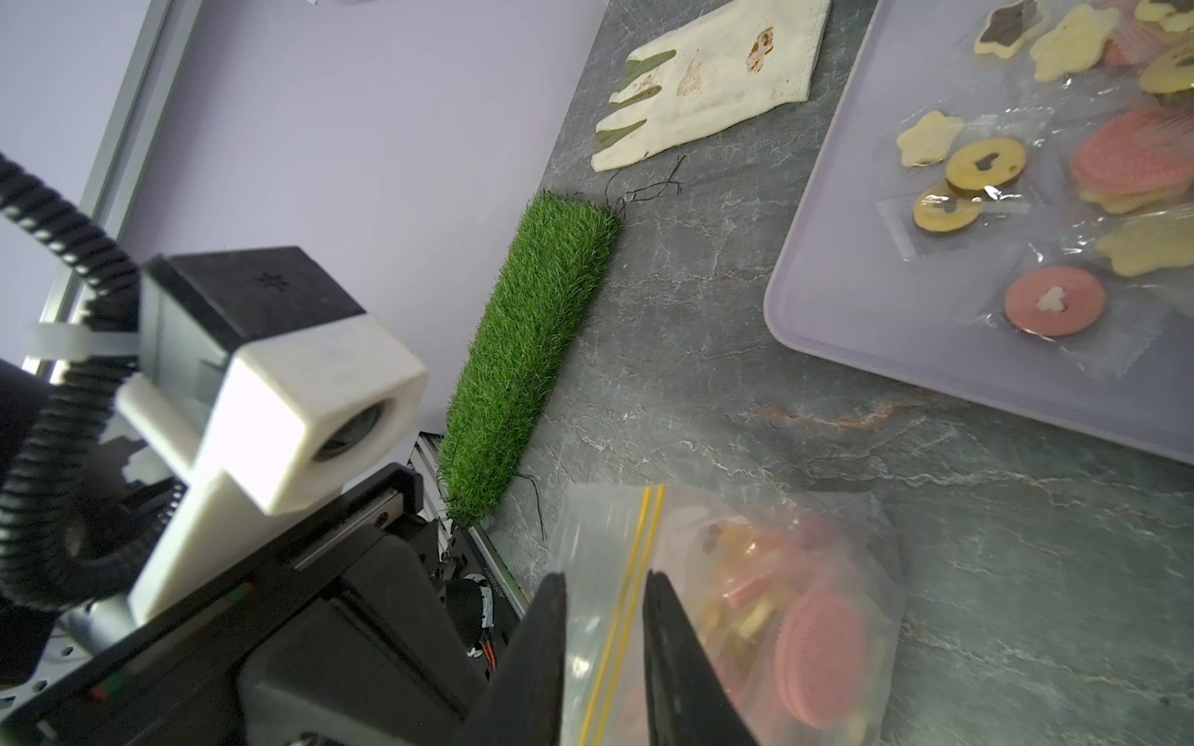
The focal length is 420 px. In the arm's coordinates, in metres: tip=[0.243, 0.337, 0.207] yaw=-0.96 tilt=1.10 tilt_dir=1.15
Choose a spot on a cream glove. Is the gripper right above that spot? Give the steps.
Cream glove: at (723, 68)
Spot straight below the gripper: (862, 577)
Gap right in the image ≈ -0.025 m
Gap up in the image ≈ 0.392 m
Image right, in the arm's axes = (cos(yaw), sin(yaw)) = (cos(-0.96), sin(-0.96)) = (0.574, -0.819)
Image up, in the arm's axes = (-sin(yaw), cos(yaw)) = (0.819, 0.574)
Move = gap right × image right + gap up × image up = -0.025 × (0.574, -0.819) + 0.392 × (0.819, 0.574) = (0.307, 0.245) m
Target = tip + move = (0.243, 0.337) + (0.307, 0.245) = (0.550, 0.582) m
Distance to move = √(0.307² + 0.245²) = 0.393 m
Lined up (within 0.02 m)? 0.393 ≥ 0.02, so no
